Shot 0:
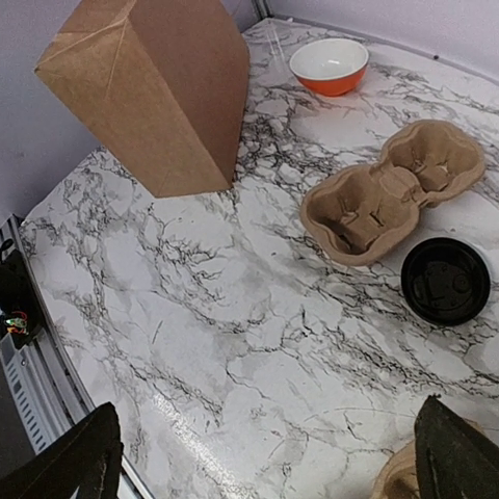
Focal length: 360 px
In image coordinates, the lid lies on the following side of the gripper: right.
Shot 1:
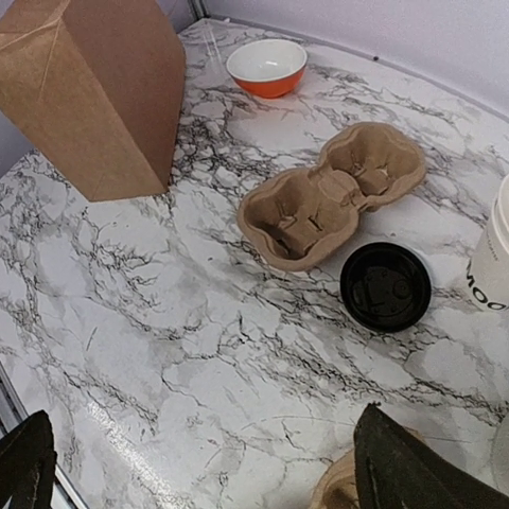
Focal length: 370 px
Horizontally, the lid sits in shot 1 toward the right.
